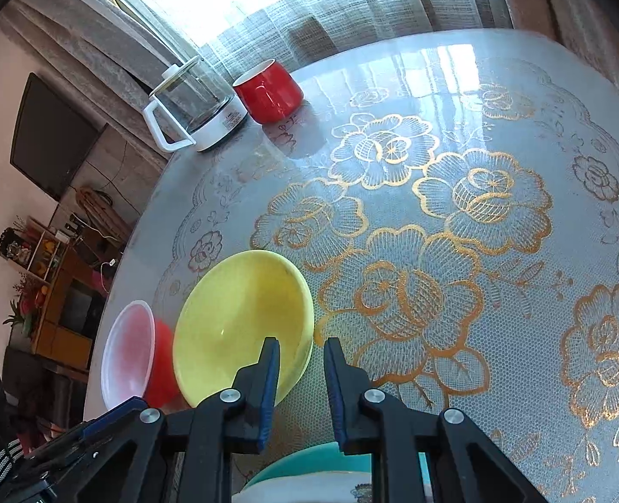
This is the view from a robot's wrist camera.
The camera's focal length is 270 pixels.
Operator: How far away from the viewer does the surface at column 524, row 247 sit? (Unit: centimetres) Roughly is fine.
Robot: 13
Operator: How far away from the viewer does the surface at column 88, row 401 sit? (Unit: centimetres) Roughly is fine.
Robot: 28
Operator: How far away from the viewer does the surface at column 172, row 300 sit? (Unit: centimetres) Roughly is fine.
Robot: 28
